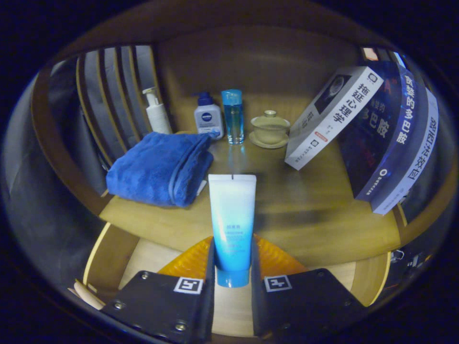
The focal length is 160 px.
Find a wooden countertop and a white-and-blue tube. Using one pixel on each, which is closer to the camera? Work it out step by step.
Wooden countertop: at (306, 215), depth: about 19.5 cm
White-and-blue tube: at (231, 215), depth: about 12.2 cm
Compare the depths: 12.2 < 19.5
Closer to the camera: white-and-blue tube
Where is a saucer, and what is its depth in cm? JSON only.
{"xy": [269, 146], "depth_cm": 30.2}
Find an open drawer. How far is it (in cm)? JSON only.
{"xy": [115, 258], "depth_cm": 20.6}
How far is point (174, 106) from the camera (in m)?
0.37
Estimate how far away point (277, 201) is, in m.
0.22
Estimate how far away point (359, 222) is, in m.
0.17
